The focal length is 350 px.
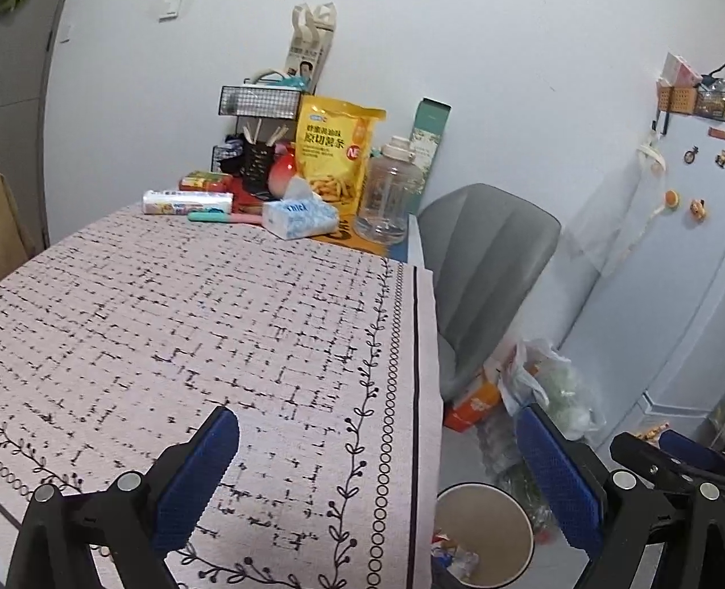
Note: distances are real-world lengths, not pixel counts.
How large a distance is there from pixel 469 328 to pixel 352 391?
65.2cm

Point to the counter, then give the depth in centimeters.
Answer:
[177,345], 35.1 centimeters

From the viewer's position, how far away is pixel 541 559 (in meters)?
0.806

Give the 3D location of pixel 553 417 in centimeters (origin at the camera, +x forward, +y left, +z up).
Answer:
(92.5, -59.5, -37.8)

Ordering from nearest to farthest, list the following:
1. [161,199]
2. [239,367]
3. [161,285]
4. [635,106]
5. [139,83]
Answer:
[239,367], [161,285], [161,199], [635,106], [139,83]

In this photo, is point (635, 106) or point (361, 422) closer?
point (361, 422)

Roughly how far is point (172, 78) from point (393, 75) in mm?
813

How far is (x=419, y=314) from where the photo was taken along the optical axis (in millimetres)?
532

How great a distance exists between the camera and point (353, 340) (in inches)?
17.27

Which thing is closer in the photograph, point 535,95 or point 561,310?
point 535,95

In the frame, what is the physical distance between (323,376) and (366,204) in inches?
18.21

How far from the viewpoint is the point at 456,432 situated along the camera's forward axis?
127.7 cm

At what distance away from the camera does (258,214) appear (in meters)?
0.733

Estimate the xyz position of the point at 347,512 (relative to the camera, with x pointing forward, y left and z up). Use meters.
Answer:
(0.239, 0.014, -0.172)

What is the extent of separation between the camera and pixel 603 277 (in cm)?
104.3

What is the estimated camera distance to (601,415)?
2.804 ft

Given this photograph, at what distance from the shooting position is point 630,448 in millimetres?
145

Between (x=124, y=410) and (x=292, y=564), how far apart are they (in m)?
0.204
